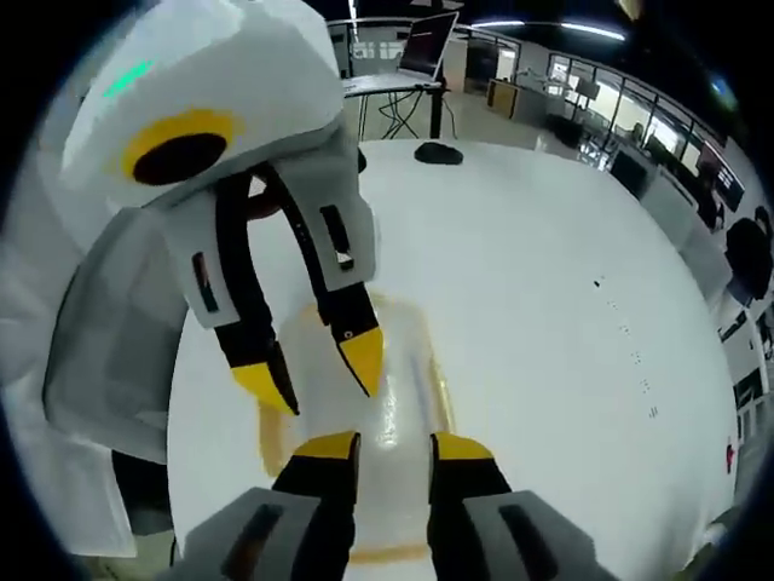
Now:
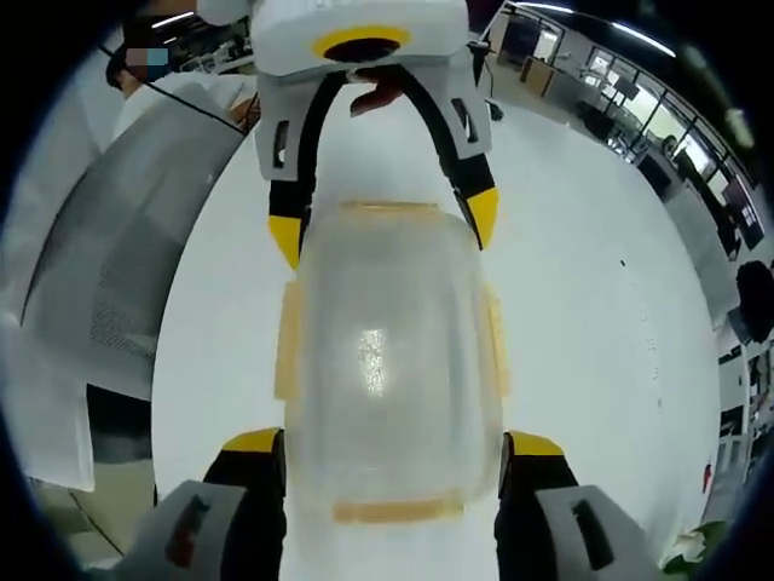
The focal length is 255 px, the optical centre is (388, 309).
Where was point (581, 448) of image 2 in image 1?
[564, 476]
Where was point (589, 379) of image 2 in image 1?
[565, 409]
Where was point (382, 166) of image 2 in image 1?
hidden
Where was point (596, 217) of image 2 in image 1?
[564, 241]
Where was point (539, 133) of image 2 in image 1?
[501, 166]
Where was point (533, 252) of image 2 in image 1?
[495, 298]
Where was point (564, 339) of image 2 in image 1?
[532, 377]
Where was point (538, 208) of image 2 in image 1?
[500, 250]
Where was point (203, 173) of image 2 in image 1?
hidden
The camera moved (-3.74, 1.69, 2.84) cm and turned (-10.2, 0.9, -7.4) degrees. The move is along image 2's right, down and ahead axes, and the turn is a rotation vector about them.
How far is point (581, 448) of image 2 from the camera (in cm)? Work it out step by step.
Same point in image 1: (564, 476)
Lens distortion: too large to triangulate
Depth ≈ 16.5 cm
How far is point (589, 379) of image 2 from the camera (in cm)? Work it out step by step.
Same point in image 1: (565, 409)
Lens distortion: too large to triangulate
Depth ≈ 19.2 cm
